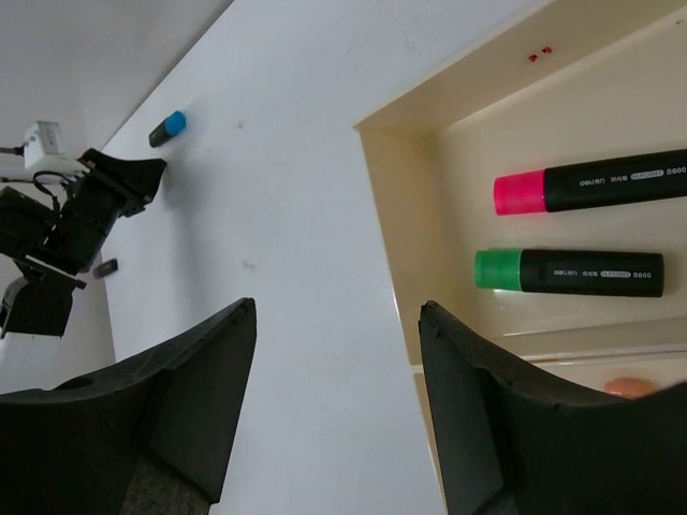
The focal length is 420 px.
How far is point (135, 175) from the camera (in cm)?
57.2
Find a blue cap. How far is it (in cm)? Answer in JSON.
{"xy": [175, 122], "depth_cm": 58.7}
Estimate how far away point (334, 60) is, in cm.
38.8
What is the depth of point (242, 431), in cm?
54.3
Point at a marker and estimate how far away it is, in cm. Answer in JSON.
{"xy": [575, 273], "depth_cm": 24.3}
